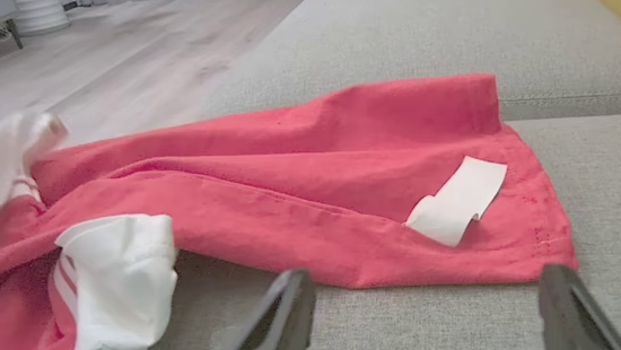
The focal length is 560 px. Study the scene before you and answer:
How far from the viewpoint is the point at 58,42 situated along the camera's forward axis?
9.833 ft

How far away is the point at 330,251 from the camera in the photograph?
0.796ft

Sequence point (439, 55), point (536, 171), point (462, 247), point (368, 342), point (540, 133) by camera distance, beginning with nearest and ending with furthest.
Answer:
point (368, 342) → point (462, 247) → point (536, 171) → point (540, 133) → point (439, 55)

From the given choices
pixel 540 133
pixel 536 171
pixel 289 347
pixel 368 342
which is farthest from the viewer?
pixel 540 133

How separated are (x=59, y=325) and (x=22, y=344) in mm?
15

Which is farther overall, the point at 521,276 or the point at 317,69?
the point at 317,69

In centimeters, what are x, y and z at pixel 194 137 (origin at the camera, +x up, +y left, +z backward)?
(1.9, 6.1, -32.3)

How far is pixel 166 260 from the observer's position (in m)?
0.200

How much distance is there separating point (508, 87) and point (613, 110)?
0.109 m

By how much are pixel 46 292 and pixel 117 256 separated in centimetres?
8.2

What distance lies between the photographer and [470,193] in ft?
0.856

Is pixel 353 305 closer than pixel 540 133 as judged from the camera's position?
Yes

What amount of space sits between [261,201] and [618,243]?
164 mm

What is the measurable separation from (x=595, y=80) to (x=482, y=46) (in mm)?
137

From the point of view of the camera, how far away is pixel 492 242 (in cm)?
23.7

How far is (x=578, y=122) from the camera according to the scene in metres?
0.384

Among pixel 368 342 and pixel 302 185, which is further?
pixel 302 185

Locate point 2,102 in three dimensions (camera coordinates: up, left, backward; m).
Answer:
(0.242, 1.049, -2.186)

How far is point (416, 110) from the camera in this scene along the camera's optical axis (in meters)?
0.319

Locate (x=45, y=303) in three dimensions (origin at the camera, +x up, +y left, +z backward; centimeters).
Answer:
(-5.7, 11.3, -26.1)

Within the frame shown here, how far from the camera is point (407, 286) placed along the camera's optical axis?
0.766ft

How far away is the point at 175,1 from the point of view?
3.635 meters

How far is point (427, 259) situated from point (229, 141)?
13.9 centimetres
